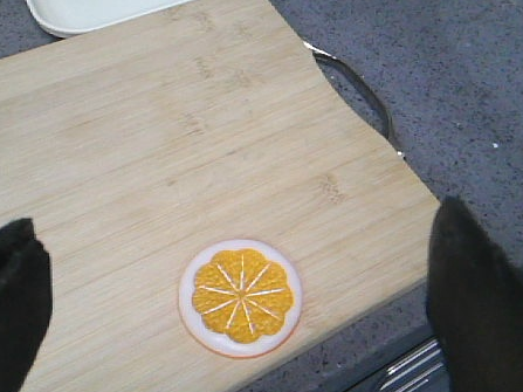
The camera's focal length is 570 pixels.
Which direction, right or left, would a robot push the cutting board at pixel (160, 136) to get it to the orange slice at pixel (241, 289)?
right
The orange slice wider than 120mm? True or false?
false
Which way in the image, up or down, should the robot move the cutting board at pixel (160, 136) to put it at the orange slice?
down
